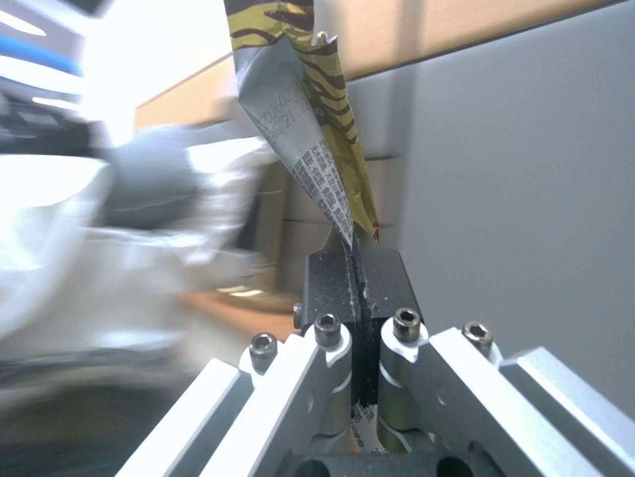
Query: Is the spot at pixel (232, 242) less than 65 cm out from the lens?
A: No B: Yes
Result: A: No
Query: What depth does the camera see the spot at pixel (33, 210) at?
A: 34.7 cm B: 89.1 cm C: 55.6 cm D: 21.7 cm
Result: C: 55.6 cm
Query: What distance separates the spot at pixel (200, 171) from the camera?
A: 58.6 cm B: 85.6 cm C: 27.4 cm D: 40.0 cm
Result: B: 85.6 cm
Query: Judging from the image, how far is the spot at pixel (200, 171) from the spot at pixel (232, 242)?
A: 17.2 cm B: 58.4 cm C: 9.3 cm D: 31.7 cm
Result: A: 17.2 cm
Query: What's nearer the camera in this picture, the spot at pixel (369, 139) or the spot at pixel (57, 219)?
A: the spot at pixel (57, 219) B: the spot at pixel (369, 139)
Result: A: the spot at pixel (57, 219)
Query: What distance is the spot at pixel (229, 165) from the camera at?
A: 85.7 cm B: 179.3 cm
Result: A: 85.7 cm
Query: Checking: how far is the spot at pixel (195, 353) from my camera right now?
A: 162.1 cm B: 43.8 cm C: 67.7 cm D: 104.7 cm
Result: C: 67.7 cm
